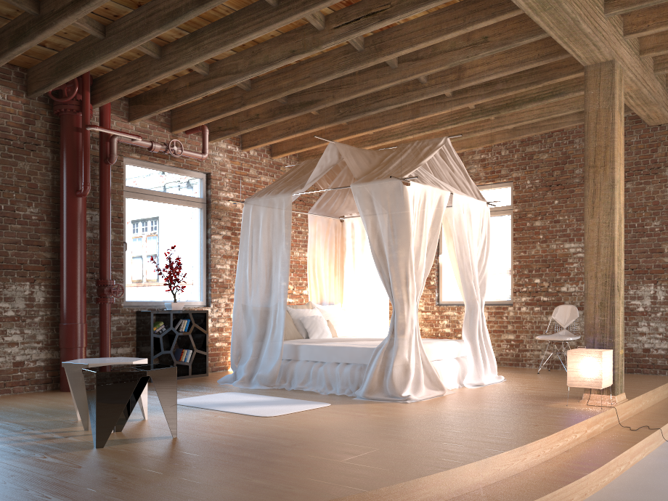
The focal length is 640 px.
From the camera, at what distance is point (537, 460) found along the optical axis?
407cm

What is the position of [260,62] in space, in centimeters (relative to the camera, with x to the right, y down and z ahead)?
(-72, -184, 655)

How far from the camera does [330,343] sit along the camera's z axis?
22.6ft

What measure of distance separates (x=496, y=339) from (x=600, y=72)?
172 inches

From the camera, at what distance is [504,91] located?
738cm

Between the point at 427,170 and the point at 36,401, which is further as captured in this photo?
the point at 427,170

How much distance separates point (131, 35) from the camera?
589 cm

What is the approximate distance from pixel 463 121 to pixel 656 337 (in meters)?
3.69

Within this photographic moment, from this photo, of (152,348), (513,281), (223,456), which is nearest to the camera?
(223,456)

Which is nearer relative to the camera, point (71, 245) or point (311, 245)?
point (71, 245)

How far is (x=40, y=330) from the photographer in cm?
697

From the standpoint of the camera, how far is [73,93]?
6983 millimetres

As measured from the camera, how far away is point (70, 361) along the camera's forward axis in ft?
16.1

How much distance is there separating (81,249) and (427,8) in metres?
4.31

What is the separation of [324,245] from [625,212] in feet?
13.0

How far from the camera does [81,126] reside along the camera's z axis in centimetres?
717

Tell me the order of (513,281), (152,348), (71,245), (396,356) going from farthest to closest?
(513,281) > (152,348) > (71,245) > (396,356)

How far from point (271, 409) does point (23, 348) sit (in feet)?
9.94

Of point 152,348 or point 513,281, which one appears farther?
point 513,281

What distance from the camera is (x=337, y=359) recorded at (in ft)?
21.4

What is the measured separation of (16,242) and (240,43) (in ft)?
10.3

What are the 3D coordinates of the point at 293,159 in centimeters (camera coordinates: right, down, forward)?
(-62, -140, 1013)

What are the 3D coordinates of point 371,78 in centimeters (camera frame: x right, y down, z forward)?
(40, -187, 714)
